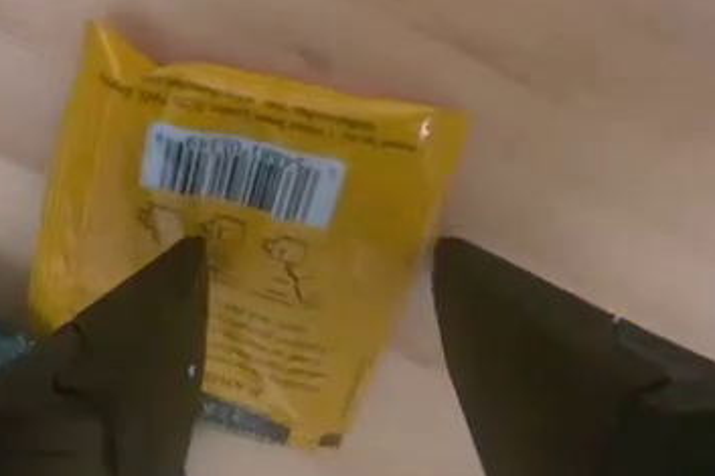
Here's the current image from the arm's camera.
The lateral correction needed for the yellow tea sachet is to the left.
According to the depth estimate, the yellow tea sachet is 0.11 m from the camera.
